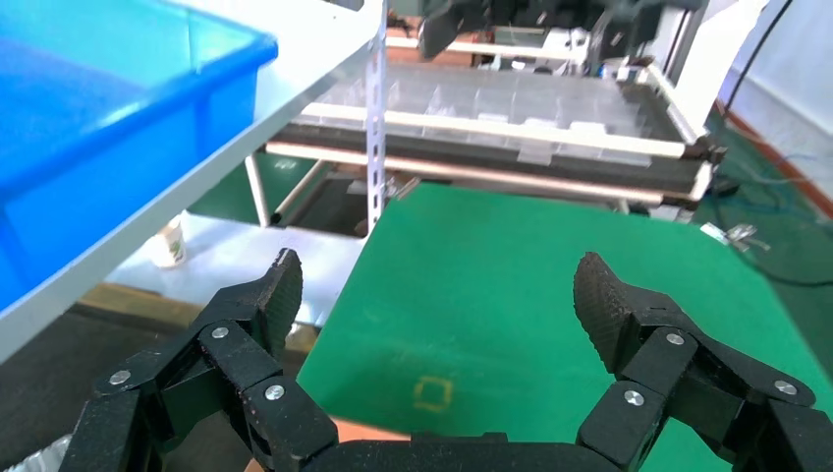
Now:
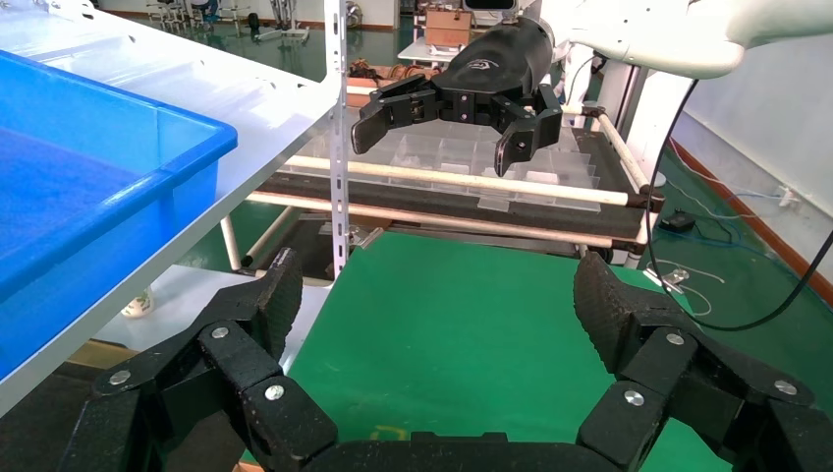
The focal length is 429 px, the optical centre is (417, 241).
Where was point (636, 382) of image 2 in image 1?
on the gripper
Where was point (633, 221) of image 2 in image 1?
[687, 175]
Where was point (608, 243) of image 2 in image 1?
[658, 199]
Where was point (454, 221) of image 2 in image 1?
[491, 175]
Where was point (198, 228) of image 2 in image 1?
[236, 151]
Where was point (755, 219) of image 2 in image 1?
[807, 183]
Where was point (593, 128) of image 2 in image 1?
[639, 80]
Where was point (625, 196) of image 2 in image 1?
[681, 146]
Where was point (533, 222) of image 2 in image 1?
[577, 176]
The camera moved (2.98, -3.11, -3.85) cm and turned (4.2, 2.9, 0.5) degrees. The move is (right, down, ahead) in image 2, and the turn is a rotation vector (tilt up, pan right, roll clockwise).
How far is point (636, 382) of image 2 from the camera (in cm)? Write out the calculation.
Match in image 1: it moves with the camera, so can't triangulate
Depth ≈ 9.0 cm
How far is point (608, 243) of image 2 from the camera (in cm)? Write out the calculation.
Match in image 1: (658, 199)
Lens distortion: small
With the camera's turn undone = (658, 199) rotated by (-4.2, -2.9, -0.5) degrees = (629, 229)
Disparity in x = 629 − 608 = 21 px
Pixels from centre = 629 − 417 = 212 px
Depth = (focal length × move right − pixels from centre × move ahead) / disparity = (429 × 2.98 − 212 × (-3.85)) / 21 = (1278.42 − (-816.2)) / 21 = 2094.62 / 21 = 99.7 cm
